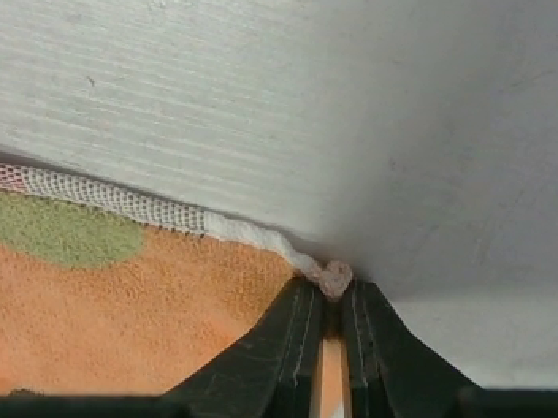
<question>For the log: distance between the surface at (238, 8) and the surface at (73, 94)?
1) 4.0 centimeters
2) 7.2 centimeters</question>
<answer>1</answer>
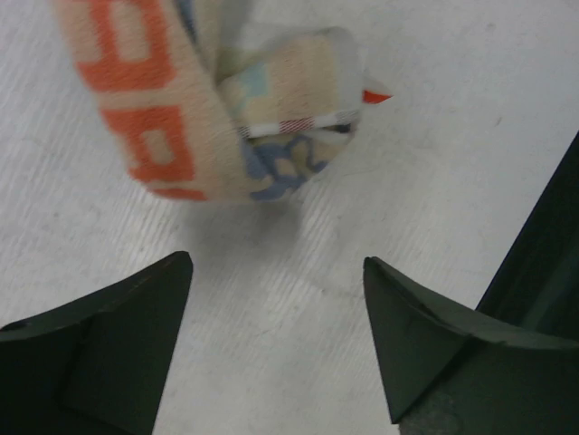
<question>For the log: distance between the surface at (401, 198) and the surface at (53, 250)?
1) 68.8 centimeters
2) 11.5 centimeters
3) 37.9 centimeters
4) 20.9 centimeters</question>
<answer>4</answer>
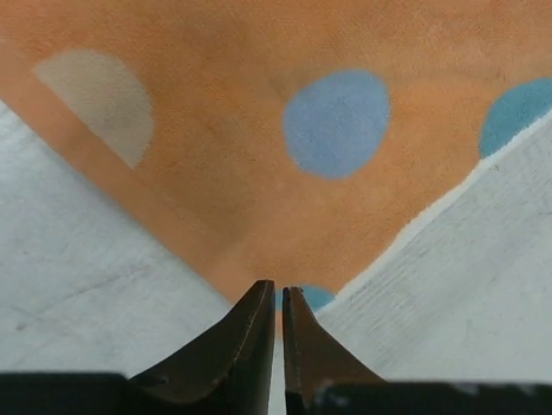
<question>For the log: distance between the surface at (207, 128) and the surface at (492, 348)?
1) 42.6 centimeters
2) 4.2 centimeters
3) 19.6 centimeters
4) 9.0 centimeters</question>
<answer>3</answer>
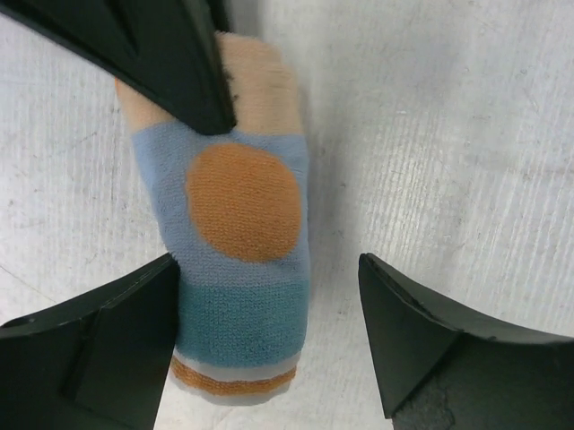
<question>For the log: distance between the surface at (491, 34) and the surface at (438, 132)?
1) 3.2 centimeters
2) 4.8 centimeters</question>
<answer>2</answer>
